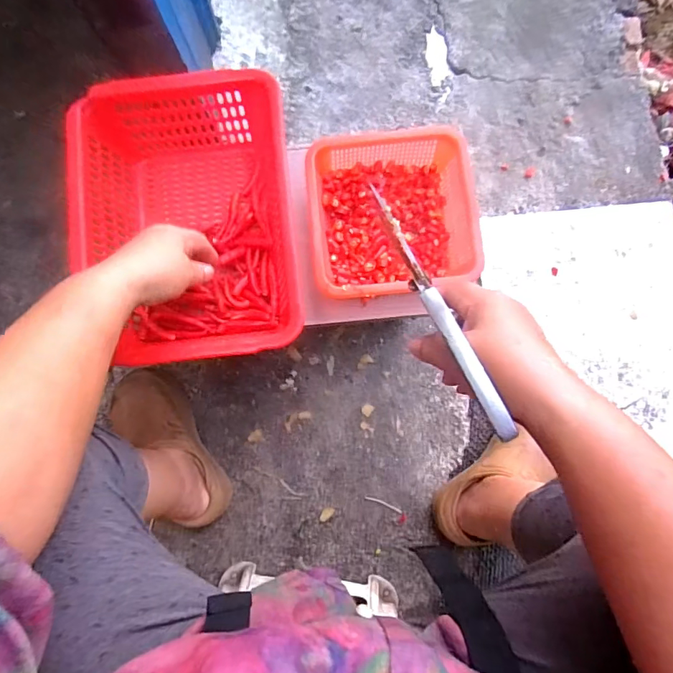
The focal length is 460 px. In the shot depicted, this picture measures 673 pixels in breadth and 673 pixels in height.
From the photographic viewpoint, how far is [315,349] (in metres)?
0.735

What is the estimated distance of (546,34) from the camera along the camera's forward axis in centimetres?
84.7

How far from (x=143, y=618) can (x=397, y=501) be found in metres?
0.438

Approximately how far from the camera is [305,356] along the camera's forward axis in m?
0.733

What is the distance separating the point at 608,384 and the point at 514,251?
0.263 meters

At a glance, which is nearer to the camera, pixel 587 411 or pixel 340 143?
pixel 587 411

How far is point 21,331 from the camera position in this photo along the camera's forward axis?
291 millimetres

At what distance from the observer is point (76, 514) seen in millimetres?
331

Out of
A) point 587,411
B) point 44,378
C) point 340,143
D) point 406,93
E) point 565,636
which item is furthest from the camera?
point 406,93

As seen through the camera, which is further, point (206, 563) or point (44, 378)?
point (206, 563)

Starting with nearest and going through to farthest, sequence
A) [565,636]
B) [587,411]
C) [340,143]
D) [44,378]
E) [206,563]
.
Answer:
[587,411] < [44,378] < [565,636] < [340,143] < [206,563]

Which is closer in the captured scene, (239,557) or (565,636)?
(565,636)

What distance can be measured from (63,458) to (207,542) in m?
0.478

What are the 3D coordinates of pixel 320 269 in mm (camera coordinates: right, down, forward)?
(-17, -70, 473)

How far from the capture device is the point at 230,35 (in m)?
0.747

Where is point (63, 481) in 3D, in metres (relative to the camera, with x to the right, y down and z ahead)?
(-0.170, 0.090, 0.284)

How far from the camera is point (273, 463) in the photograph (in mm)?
710

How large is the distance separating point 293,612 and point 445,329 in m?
0.239

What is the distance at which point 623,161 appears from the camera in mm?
810

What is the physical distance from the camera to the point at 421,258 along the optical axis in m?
0.521

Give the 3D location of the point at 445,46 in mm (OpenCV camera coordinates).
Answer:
(198, -528, 829)

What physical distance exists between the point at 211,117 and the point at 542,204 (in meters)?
0.576

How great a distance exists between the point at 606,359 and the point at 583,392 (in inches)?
22.63
